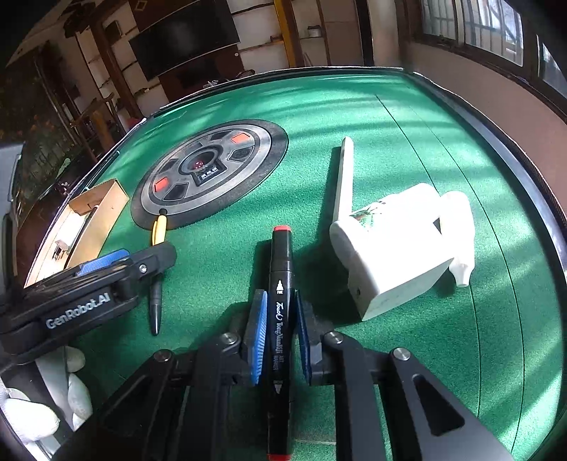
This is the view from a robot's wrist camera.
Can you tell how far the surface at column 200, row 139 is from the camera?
approximately 31.0 centimeters

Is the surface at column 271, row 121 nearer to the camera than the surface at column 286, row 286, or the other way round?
the surface at column 286, row 286

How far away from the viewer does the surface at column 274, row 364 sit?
approximately 9.6 centimeters

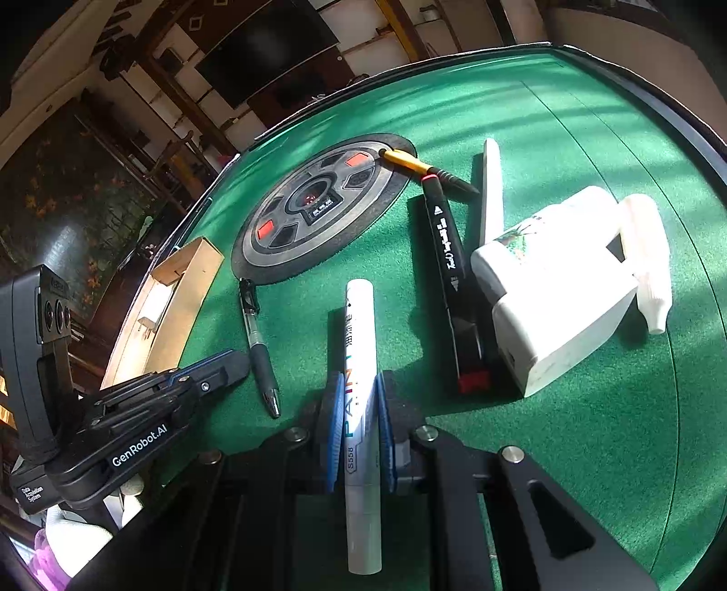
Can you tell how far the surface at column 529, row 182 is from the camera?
approximately 15.0 centimeters

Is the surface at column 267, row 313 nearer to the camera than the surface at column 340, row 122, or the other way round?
the surface at column 267, row 313

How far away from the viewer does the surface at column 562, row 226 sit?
approximately 9.0 centimeters

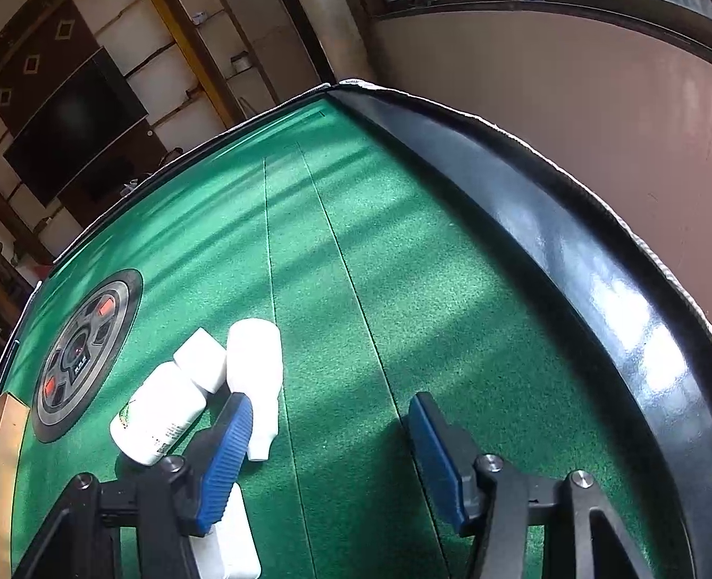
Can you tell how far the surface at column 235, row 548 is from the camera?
approximately 9.0 centimeters

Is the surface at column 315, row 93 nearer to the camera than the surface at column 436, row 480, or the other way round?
the surface at column 436, row 480

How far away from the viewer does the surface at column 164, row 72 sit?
approximately 160.4 centimeters

